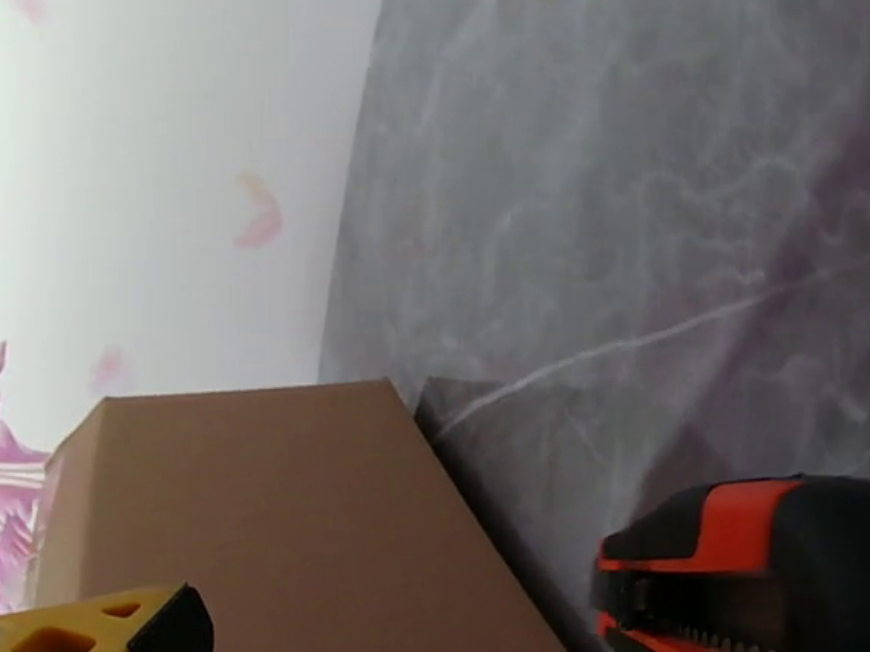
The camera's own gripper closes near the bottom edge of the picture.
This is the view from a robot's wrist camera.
Input: In this wrist-cam shot, should you move up or down to point straight at the box seen at 382,646?
Output: Down, toward the box seen at 382,646.
Input: how far ahead along the gripper direction is the box seen at 382,646
Roughly is fine.
Output: Approx. 57mm.
Input: Find the left/right offset of the box seen at 382,646 relative to the tips of the gripper. Roughly is fine.
Output: About 33mm to the left.
